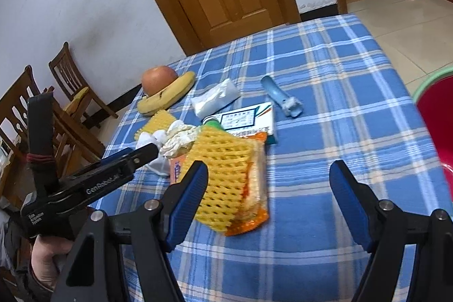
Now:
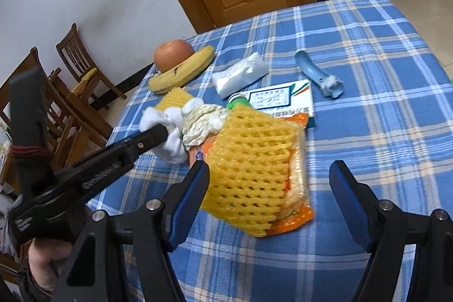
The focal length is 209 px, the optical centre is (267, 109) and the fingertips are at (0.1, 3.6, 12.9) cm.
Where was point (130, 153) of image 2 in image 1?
[130, 166]
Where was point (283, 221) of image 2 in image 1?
[245, 221]
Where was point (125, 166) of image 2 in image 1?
[125, 177]
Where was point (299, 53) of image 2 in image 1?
[265, 78]
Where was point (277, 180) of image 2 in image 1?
[236, 187]
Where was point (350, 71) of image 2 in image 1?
[311, 91]
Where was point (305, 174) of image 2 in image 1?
[262, 183]
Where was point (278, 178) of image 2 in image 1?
[237, 185]
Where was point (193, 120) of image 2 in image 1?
[170, 137]
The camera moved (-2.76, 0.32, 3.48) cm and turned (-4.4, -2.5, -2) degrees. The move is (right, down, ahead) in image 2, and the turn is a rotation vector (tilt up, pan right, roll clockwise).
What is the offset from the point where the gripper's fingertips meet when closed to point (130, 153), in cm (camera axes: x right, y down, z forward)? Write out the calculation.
Match in image 1: (130, 166)
Lens distortion: too large to triangulate
Estimated depth ≈ 11.8 cm
Right of the camera ≈ -9.3 cm
Down from the camera ≈ 3.0 cm
From the fingertips = (right, down, depth) − fingertips = (-9.3, 3.0, 11.8) − (0.1, 3.6, 12.9) = (-9.4, -0.6, -1.1) cm
Between the fingers? no
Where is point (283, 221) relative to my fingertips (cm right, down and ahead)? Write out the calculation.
Match in image 1: (245, 221)
Lens distortion: too large to triangulate
Estimated depth ≈ 13.9 cm
Right of the camera ≈ 1.2 cm
Down from the camera ≈ 8.3 cm
From the fingertips = (right, down, depth) − fingertips = (1.2, 8.3, 13.9) − (0.1, 3.6, 12.9) = (1.1, 4.7, 1.0) cm
Between the fingers? no
